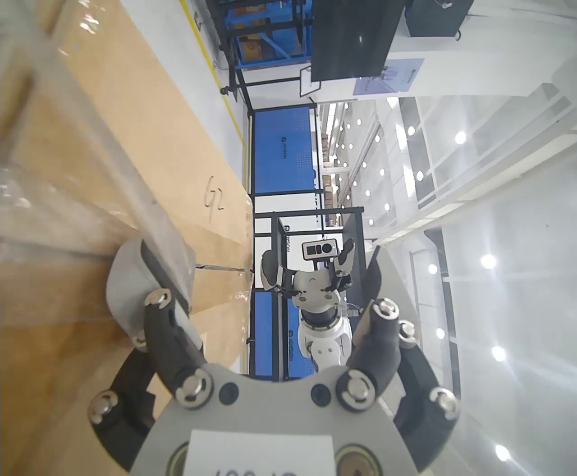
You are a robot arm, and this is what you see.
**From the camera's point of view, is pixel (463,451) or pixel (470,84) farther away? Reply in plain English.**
I think pixel (463,451).

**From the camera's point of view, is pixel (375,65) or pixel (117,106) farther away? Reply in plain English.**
I think pixel (375,65).

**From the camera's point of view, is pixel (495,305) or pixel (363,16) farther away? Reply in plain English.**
I think pixel (495,305).

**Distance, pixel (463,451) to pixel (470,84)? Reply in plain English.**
My estimate is 20.3 feet.

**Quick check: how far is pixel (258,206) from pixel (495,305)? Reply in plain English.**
Looks like 14.7 feet.

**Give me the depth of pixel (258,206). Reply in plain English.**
Looks like 10.5 feet.

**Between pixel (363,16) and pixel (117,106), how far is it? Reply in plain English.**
That's roughly 8.7 feet.

